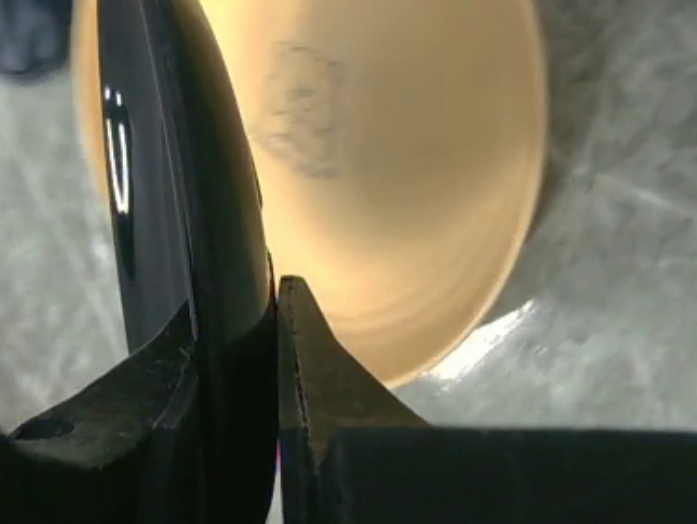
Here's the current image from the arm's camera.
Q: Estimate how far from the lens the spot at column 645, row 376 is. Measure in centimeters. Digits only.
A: 21.0
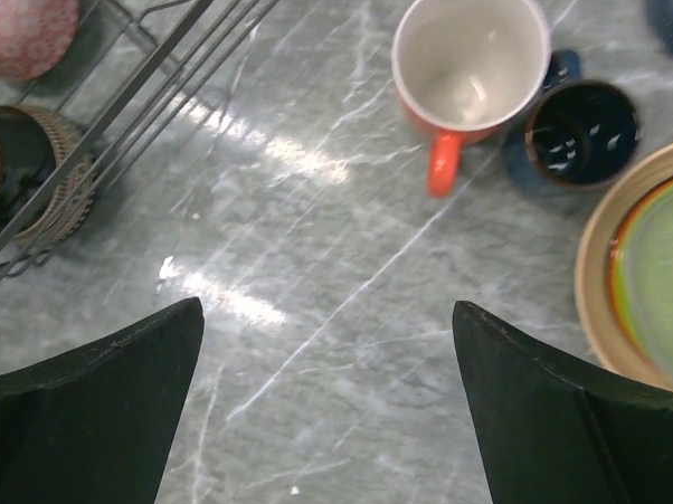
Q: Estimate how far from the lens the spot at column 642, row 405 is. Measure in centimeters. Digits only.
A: 6.3
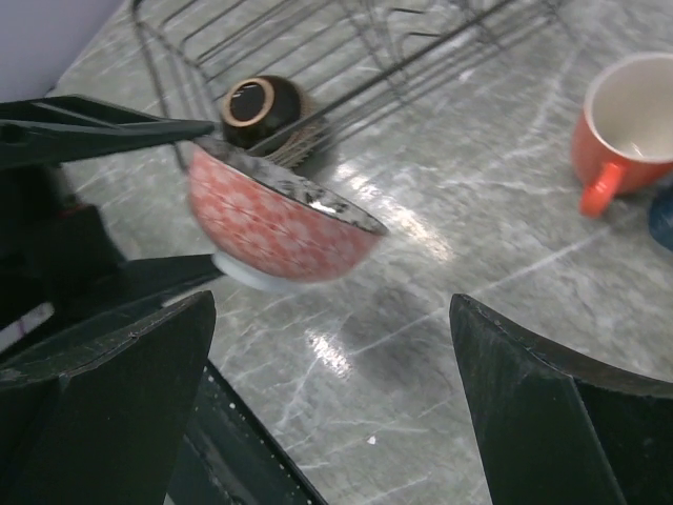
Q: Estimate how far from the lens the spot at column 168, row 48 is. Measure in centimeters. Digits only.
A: 57.4
